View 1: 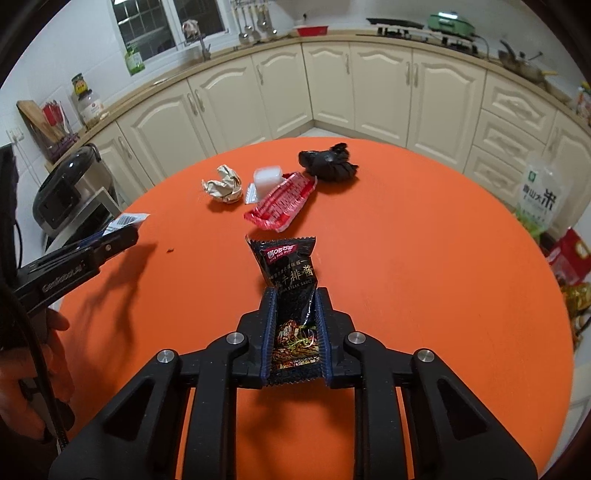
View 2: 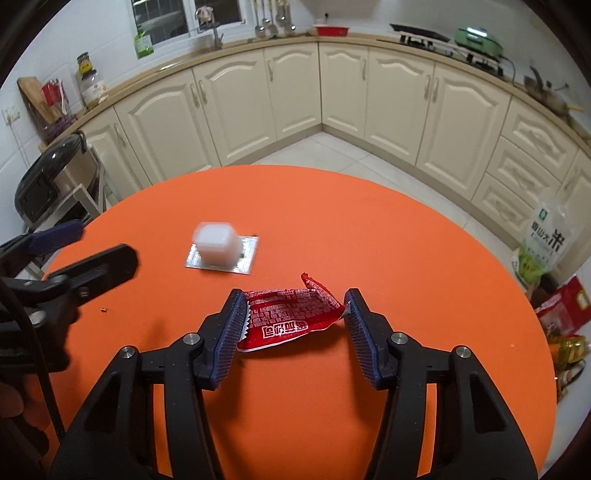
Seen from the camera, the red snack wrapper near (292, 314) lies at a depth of 4 inches.
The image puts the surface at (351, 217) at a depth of 6 inches.
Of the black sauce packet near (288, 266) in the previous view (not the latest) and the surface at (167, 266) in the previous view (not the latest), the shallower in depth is the black sauce packet near (288, 266) in the previous view (not the latest).
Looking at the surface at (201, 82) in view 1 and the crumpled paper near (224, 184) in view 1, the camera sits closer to the crumpled paper near (224, 184) in view 1.
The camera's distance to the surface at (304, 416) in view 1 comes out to 4 inches.
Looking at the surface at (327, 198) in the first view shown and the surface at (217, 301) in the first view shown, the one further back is the surface at (327, 198) in the first view shown.
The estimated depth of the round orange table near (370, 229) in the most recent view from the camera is 6 inches.
